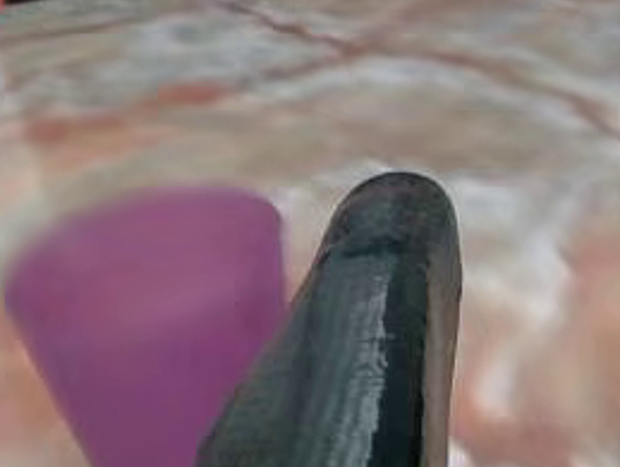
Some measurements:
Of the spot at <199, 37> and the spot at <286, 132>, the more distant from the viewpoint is the spot at <199, 37>.
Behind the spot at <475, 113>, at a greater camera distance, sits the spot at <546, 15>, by fourteen centimetres.
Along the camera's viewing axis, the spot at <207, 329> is twenty-five centimetres out.
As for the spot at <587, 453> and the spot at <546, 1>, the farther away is the spot at <546, 1>.
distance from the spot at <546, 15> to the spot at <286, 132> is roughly twenty-four centimetres
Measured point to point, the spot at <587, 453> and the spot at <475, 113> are twenty-seven centimetres apart.
